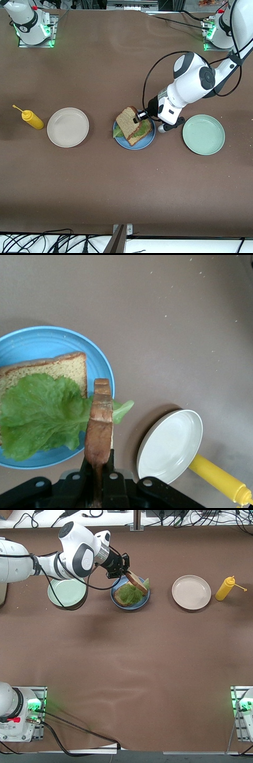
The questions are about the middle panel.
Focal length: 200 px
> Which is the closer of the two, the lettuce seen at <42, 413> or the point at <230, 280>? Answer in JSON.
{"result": "lettuce seen at <42, 413>"}
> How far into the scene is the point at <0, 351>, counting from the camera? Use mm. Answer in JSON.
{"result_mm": 225}
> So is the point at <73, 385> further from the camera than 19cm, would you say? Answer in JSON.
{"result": true}
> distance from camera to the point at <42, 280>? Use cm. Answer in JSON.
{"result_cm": 23.9}
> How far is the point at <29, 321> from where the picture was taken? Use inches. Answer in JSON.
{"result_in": 9.6}
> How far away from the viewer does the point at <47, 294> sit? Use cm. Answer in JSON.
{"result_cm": 24.7}
